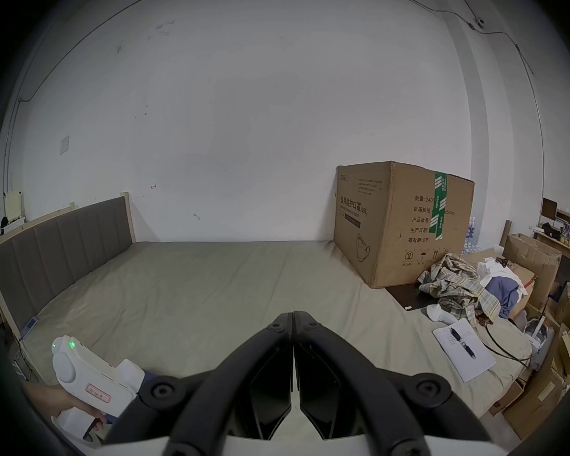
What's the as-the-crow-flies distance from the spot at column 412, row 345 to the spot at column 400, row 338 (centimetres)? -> 4.6 cm.
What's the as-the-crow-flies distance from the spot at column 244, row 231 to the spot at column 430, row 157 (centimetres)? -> 153.2 cm.
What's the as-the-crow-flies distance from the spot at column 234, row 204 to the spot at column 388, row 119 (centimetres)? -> 121.8 cm.
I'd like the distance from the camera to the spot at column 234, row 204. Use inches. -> 46.1 in.
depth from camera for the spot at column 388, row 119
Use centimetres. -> 104.3 cm.
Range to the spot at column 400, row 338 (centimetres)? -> 41.0 cm.
